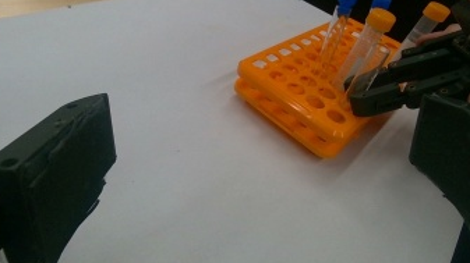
check: width of the orange cap at pixel (381,18) < 50 millimeters? Return a boolean.
Answer:
True
For this image, determine the depth of the orange cap at pixel (381,18).
Answer:
244 millimeters.
